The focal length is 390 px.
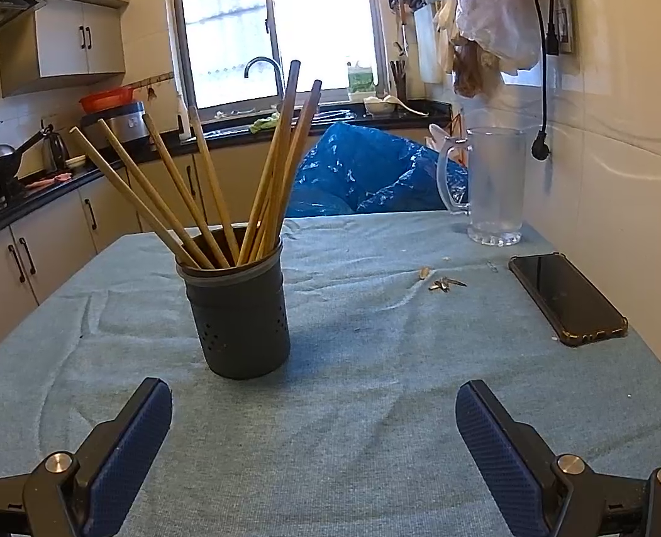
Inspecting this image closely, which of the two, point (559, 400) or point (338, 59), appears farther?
point (338, 59)

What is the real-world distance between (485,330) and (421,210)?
33.4 centimetres

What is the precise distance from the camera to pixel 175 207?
1629 millimetres

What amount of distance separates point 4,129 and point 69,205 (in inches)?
28.48

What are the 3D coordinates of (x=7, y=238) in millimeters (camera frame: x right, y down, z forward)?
(-980, -96, 870)

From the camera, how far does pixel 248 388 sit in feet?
0.93

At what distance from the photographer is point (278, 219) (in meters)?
0.27

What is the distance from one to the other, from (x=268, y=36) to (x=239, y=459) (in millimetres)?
2182

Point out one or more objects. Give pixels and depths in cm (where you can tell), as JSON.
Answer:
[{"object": "blue-cloth table", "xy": [383, 406], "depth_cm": 25.8}, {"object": "clear glass mug", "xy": [494, 186]}, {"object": "blue plastic bag", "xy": [365, 170], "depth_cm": 87.4}, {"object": "black phone", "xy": [569, 297], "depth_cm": 33.6}, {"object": "dark grey utensil holder", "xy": [240, 321], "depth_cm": 27.0}]

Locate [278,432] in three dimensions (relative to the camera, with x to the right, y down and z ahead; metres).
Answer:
(-0.034, 0.110, 0.242)

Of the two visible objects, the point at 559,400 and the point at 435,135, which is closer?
the point at 559,400

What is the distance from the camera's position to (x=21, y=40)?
3.497 ft

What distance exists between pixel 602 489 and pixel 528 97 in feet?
2.76

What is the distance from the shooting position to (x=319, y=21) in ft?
5.91

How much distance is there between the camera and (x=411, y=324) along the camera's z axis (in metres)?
0.34

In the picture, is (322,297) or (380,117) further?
(380,117)

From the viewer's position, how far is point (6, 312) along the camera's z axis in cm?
85.0

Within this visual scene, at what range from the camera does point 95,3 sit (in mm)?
1418
